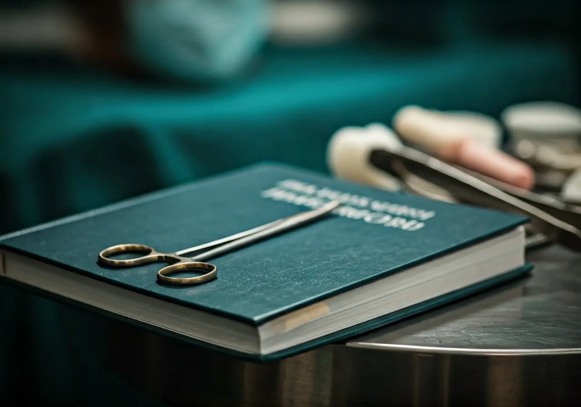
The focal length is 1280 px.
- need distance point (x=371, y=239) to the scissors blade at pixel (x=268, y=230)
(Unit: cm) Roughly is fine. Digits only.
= 6
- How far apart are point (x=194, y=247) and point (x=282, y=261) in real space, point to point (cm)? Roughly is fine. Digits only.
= 5
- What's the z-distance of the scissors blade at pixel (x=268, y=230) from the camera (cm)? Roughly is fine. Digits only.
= 74
